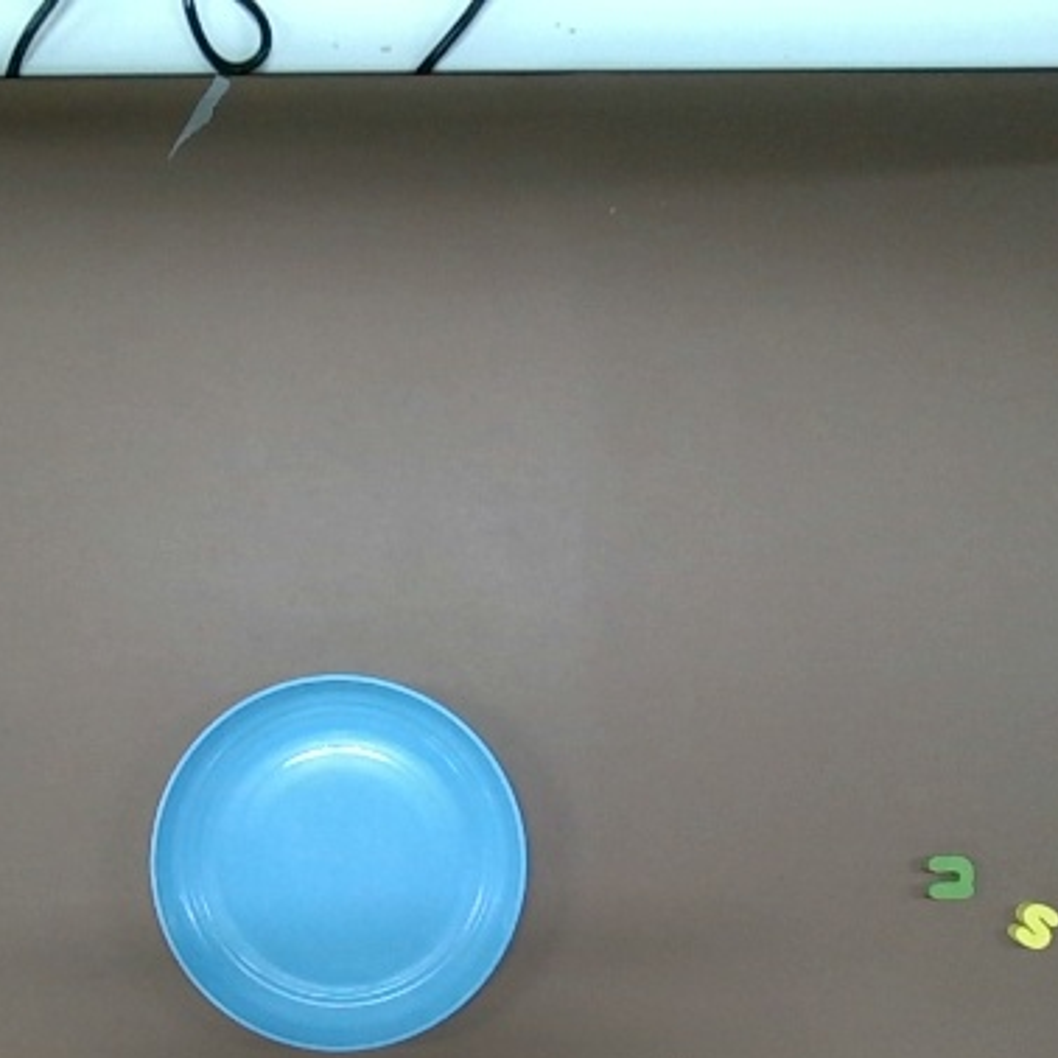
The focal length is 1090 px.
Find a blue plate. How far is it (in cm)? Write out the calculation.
Position in the image: (340, 860)
Edges: (338, 675), (338, 1048)
Size in the image = 1048 - 675 = 373 px
Actual size ≈ 19.7 cm
Distance from the camera = focal length · actual size / size in the image = 1090 · 19.7 / 373 = 57.6 cm
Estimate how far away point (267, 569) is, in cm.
59.6
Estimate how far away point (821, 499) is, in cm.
59.4
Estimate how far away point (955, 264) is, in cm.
59.5
